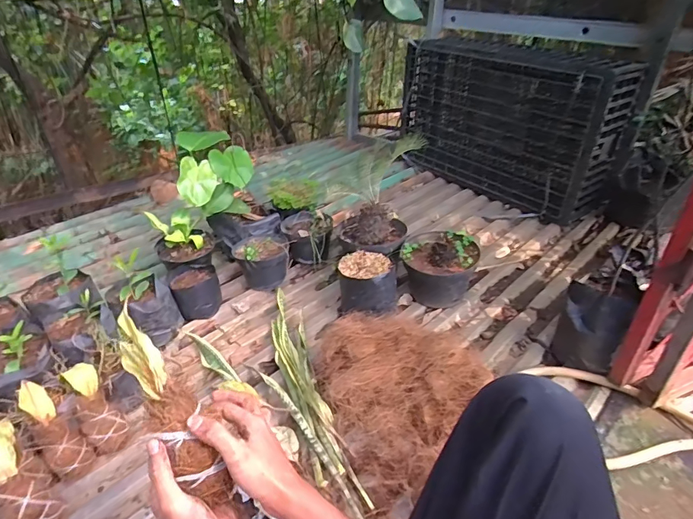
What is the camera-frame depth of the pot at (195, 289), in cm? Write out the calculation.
Opposite edges: (188, 265), (188, 322)
Physical size across the line of sight ≈ 16.6 cm
Size in the image = 322 - 265 = 57 px
Focal length ≈ 430 px
Depth = focal length * physical size / size in the image = 430 * 16.6 / 57 = 125.2 cm
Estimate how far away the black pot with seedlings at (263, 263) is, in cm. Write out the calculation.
Opposite edges: (232, 255), (289, 255)
Physical size across the line of sight ≈ 17.6 cm
Size in the image = 289 - 232 = 57 px
Depth = focal length * physical size / size in the image = 430 * 17.6 / 57 = 132.8 cm
